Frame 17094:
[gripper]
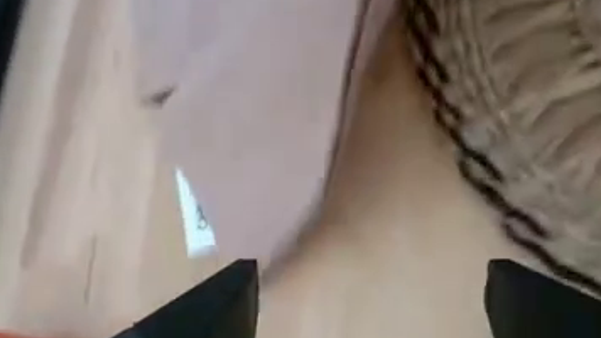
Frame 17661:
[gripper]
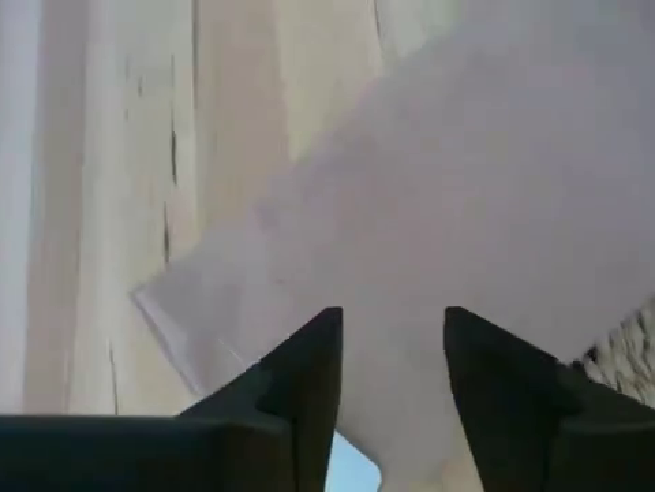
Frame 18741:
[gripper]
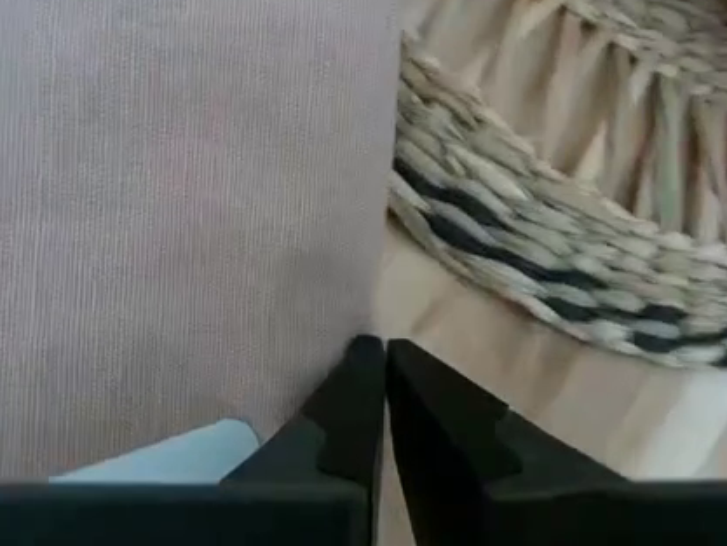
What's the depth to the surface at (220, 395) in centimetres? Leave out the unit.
11.1

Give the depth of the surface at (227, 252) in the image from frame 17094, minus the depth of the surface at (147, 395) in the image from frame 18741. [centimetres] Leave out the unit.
13.6

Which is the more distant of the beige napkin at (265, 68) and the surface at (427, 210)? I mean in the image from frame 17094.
beige napkin at (265, 68)

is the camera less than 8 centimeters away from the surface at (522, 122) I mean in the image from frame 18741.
No.

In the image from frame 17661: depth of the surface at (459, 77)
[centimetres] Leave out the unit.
17.3

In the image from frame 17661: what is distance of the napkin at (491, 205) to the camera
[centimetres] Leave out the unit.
16.1

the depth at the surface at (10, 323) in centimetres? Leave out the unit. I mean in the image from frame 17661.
20.7

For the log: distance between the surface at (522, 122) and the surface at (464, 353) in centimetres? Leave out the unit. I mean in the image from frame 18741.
4.9

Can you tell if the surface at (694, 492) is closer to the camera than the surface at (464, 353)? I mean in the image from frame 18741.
Yes.

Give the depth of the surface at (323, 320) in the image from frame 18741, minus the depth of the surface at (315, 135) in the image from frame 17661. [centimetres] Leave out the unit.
-6.9

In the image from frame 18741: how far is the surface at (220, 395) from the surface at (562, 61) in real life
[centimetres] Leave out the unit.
10.0

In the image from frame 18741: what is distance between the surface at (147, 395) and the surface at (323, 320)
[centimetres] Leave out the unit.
3.7

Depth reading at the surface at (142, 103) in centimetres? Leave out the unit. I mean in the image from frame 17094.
29.6

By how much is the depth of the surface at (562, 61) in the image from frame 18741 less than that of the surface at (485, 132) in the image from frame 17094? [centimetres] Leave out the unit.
8.0

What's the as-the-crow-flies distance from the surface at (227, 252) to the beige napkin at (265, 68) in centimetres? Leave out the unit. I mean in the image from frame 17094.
8.9

